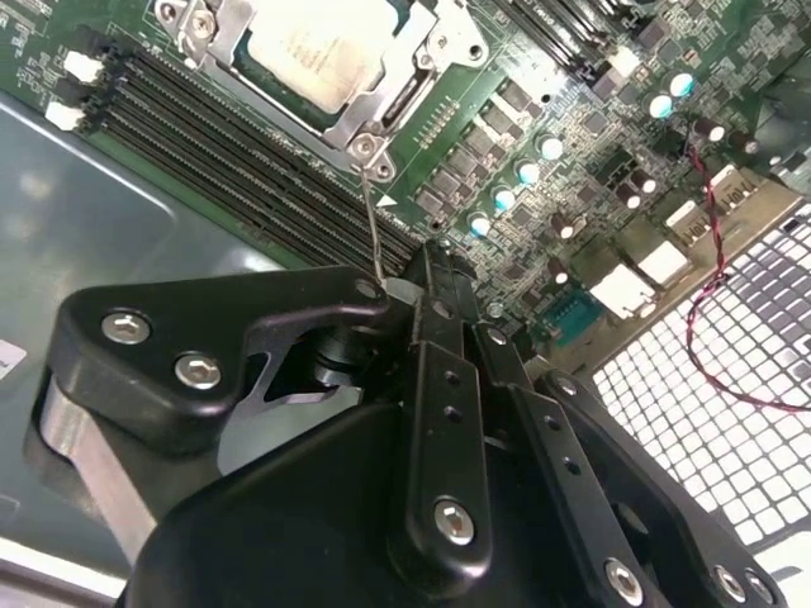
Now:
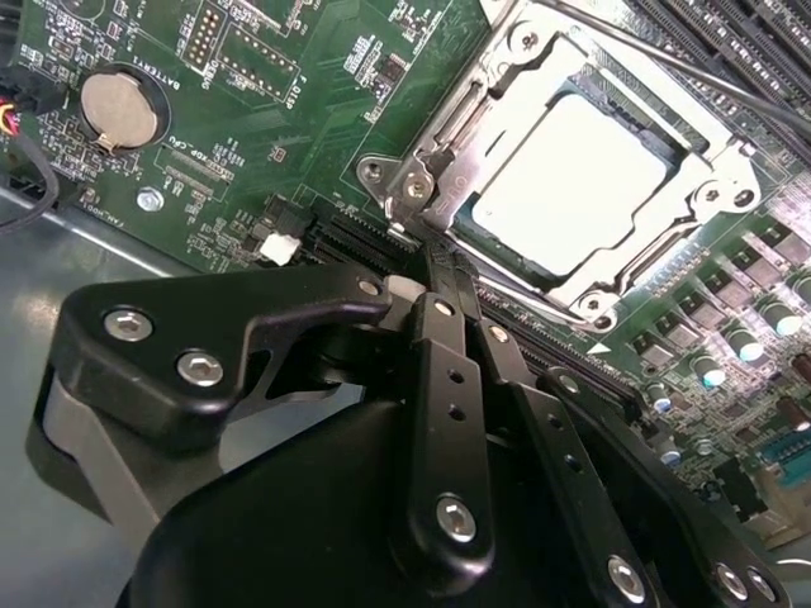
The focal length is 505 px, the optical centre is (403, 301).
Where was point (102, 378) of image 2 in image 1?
on the gripper
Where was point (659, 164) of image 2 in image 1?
[391, 8]
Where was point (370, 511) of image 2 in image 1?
on the gripper
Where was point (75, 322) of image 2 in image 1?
on the gripper
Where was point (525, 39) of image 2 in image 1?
out of view
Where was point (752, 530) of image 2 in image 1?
hidden
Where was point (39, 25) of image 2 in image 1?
out of view
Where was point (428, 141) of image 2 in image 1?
out of view
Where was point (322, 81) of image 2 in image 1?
out of view
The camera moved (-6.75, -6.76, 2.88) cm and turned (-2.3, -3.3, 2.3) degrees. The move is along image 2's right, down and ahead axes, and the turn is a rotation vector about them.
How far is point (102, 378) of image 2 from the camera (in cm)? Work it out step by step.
In image 1: it moves with the camera, so can't triangulate
Estimated depth ≈ 6.5 cm
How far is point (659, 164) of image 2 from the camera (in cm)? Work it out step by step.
In image 1: (391, 8)
Lens distortion: small
Corrected for the turn = (391, 8) rotated by (2.3, 3.3, -2.3) degrees = (408, -19)
Shift in x = 408 - 659 = -251 px
Pixels from centre = 408 - 403 = 5 px
Depth = (focal length * move right - pixels from centre * move ahead) / shift = (505 * (-6.75) - 5 * 2.88) / (-251) = (-3408.75 - 14.4) / (-251) = -3423.15 / (-251) = 13.6 cm
